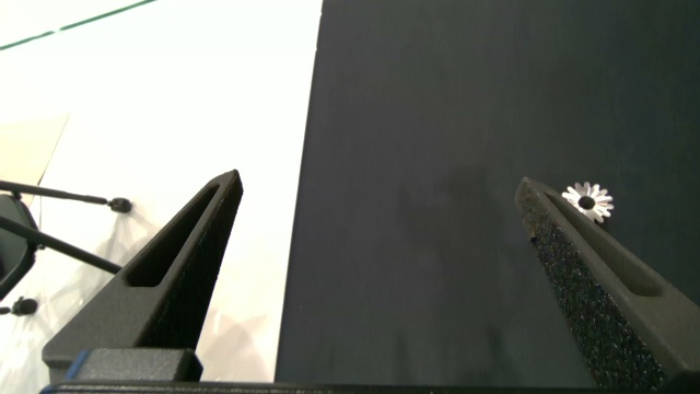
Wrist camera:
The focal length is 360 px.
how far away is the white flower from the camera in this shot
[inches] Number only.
15.2
